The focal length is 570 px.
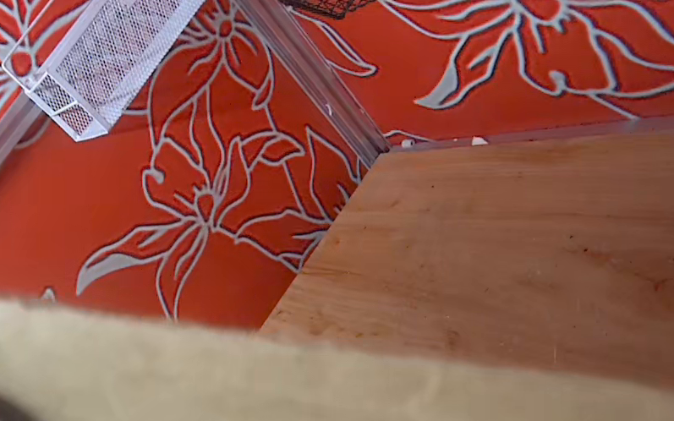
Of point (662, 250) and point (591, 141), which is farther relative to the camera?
point (591, 141)

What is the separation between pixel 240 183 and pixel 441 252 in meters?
0.295

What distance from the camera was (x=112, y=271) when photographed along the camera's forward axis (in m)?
0.715

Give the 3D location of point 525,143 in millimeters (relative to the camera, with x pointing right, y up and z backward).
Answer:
(191, 62, -737)

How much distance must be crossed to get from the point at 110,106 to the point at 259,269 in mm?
357

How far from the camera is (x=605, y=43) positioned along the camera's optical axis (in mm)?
649

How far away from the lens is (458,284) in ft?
2.119

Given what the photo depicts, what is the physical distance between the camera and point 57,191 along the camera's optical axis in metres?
0.668

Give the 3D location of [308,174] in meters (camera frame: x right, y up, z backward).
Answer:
(-0.051, 0.049, -0.908)

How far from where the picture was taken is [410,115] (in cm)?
87.6

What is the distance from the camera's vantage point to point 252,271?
85.2 cm

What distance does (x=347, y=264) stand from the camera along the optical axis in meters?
0.784

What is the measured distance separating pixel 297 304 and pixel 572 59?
0.383 metres

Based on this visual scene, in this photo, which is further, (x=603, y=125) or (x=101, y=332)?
(x=603, y=125)

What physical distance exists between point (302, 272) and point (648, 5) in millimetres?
442

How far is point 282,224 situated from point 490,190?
11.59 inches

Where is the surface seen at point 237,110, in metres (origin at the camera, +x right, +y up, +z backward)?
(-0.146, 0.132, -0.830)

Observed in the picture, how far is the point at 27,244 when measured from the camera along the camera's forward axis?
0.644 m

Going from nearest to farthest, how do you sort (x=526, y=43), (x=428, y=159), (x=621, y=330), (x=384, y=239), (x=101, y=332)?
1. (x=101, y=332)
2. (x=621, y=330)
3. (x=526, y=43)
4. (x=384, y=239)
5. (x=428, y=159)

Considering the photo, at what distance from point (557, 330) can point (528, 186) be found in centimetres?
18.5

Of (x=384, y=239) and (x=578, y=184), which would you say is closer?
(x=578, y=184)

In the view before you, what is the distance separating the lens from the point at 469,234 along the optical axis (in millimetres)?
690

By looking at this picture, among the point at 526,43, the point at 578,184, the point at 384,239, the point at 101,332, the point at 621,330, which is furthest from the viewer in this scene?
the point at 384,239
